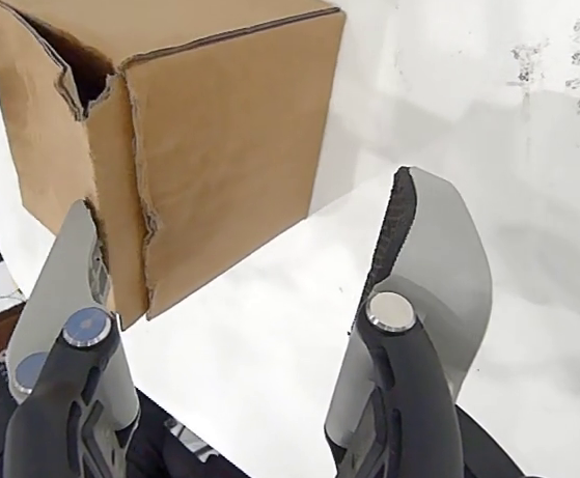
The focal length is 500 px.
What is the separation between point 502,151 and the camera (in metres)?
0.136

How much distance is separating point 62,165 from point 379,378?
0.087 metres

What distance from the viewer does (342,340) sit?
223 mm

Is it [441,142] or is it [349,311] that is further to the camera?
[349,311]

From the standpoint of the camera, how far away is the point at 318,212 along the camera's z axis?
0.197 meters

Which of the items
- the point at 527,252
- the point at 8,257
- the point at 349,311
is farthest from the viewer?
the point at 8,257

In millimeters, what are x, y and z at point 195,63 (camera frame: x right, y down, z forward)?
(-23, -40, 110)

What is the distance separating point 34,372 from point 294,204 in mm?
117

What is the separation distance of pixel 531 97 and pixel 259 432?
26.7 centimetres

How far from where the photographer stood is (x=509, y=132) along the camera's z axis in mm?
133

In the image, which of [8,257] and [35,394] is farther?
[8,257]

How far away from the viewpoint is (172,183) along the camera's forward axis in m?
0.122

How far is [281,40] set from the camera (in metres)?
0.133

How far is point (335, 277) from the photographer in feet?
0.683

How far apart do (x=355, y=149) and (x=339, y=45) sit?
0.117ft

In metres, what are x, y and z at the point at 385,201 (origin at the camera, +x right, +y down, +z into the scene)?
(0.031, -0.013, 0.172)

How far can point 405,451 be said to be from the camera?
0.218ft

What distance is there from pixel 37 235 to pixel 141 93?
39.2 cm

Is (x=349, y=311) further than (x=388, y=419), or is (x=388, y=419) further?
(x=349, y=311)

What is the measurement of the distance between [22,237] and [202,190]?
414 mm

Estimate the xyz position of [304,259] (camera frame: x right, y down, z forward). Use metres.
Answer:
(0.003, 0.009, 0.215)

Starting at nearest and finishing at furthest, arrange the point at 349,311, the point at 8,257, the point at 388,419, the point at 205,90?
1. the point at 388,419
2. the point at 205,90
3. the point at 349,311
4. the point at 8,257

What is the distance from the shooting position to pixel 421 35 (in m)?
0.136
